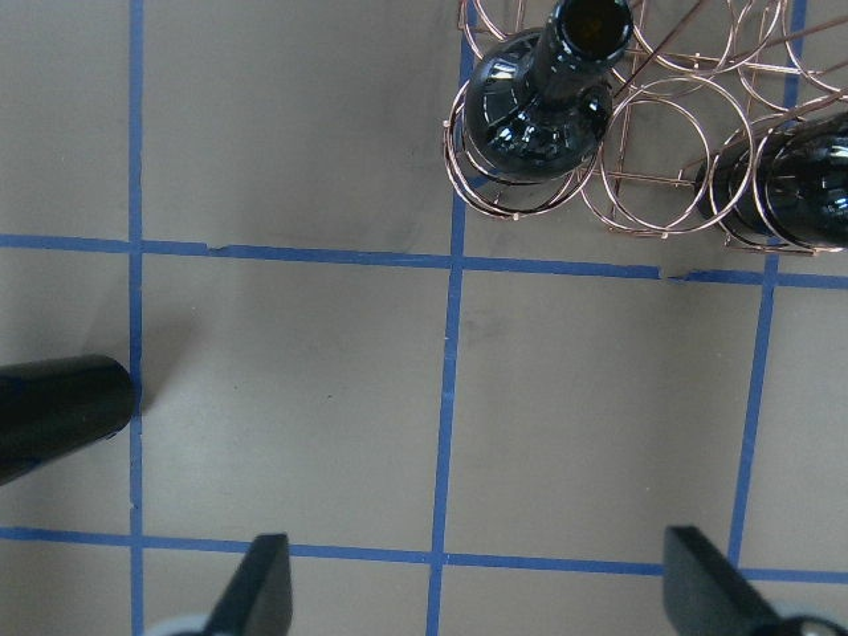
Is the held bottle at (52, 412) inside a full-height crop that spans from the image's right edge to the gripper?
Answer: no
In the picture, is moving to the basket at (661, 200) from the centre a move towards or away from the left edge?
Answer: away from
